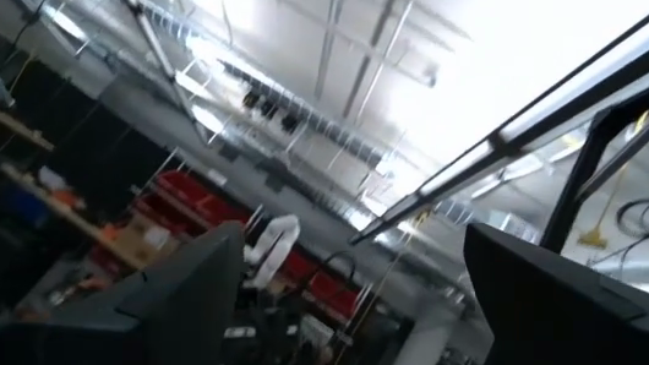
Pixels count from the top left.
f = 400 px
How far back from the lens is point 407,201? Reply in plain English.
I'd say 3.69 meters.
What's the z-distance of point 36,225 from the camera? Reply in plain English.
I'd say 2.75 meters.
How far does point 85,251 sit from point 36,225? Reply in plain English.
~0.57 meters
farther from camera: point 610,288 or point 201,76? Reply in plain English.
Point 201,76.
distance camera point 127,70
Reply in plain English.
The depth is 4.55 meters.
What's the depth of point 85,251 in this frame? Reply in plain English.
3.25 meters from the camera.
